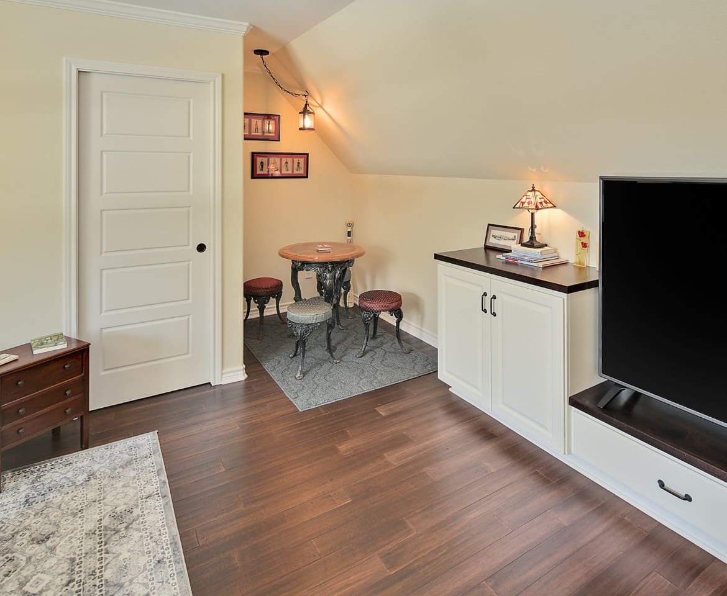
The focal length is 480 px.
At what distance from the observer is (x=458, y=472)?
2371mm

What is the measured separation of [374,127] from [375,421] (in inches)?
90.0

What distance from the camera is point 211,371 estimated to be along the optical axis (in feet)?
11.0

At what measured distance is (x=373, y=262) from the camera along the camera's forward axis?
5039 mm

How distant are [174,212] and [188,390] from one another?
1.21 meters

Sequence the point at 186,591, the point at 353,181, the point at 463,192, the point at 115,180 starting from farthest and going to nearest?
the point at 353,181
the point at 463,192
the point at 115,180
the point at 186,591

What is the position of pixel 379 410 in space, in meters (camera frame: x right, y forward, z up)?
(0.10, 3.00, -0.71)

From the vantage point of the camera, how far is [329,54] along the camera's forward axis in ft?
10.8

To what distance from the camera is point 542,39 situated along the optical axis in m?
2.00

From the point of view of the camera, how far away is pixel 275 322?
15.6ft

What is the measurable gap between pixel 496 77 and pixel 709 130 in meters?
0.97

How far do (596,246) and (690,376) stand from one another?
971 mm

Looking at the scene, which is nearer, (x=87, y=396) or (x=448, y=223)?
(x=87, y=396)

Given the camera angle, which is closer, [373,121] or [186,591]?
[186,591]

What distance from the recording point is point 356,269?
5.32m

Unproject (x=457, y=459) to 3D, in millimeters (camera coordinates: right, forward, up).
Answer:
(489, 2479, -841)

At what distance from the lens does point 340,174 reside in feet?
17.0

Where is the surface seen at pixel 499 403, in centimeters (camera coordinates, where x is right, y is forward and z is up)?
(80, 282, -63)

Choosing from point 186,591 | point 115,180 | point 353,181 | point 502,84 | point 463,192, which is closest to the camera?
point 186,591

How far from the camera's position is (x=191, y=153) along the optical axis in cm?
304

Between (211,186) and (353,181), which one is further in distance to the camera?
(353,181)

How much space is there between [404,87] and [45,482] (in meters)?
2.93

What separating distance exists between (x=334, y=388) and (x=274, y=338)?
3.94 ft
